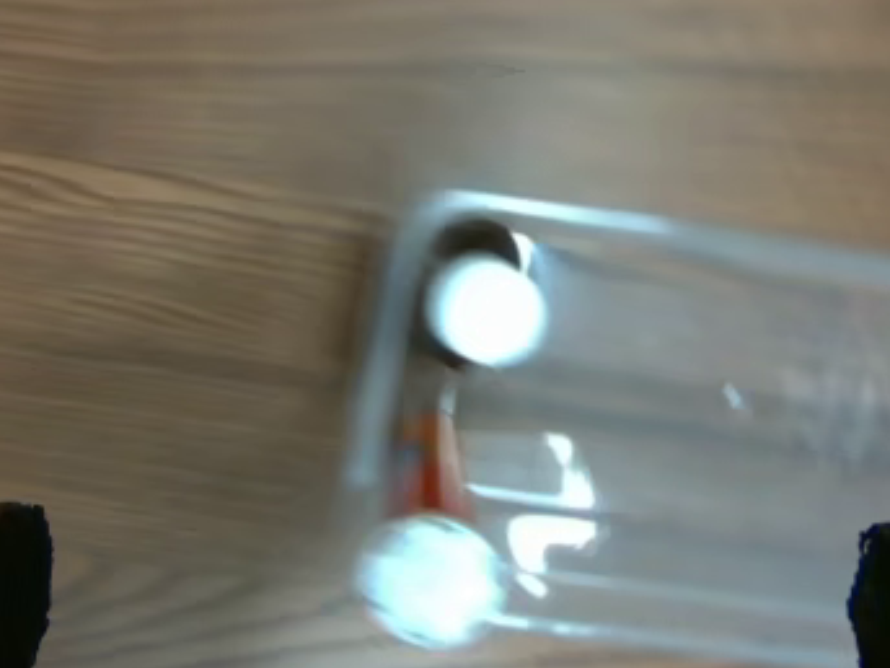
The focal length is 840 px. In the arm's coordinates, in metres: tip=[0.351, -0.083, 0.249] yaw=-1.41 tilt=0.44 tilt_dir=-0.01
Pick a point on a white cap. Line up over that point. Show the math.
White cap: pixel (487, 309)
Going straight down, the gripper lands at: (394, 324)
Error right in the picture ≈ 0.024 m
Error up in the picture ≈ 0.016 m
Picture right, in the arm's axes = (cos(yaw), sin(yaw)) = (cos(-1.41), sin(-1.41)) = (0.160, -0.987)
Picture up, in the arm's axes = (-sin(yaw), cos(yaw)) = (0.987, 0.160)
Move = error right × picture right + error up × picture up = 0.024 × (0.160, -0.987) + 0.016 × (0.987, 0.160) = (0.020, -0.021) m
Goal = tip + move = (0.351, -0.083) + (0.020, -0.021) = (0.371, -0.104) m
Distance to move = √(0.020² + (-0.021)²) = 0.029 m
Lined up before the move (within 0.02 m)? 0.029 ≥ 0.02, so no
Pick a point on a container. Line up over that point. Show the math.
Container: pixel (746, 394)
Going straight down, the gripper lands at: (394, 324)
Error right in the picture ≈ 0.152 m
Error up in the picture ≈ -0.030 m
Picture right, in the arm's axes = (cos(yaw), sin(yaw)) = (cos(-1.41), sin(-1.41)) = (0.160, -0.987)
Picture up, in the arm's axes = (-sin(yaw), cos(yaw)) = (0.987, 0.160)
Move = error right × picture right + error up × picture up = 0.152 × (0.160, -0.987) + (-0.030) × (0.987, 0.160) = (-0.005, -0.155) m
Goal = tip + move = (0.351, -0.083) + (-0.005, -0.155) = (0.346, -0.238) m
Distance to move = √((-0.005)² + (-0.155)²) = 0.155 m
Lined up before the move (within 0.02 m)? 0.155 ≥ 0.02, so no
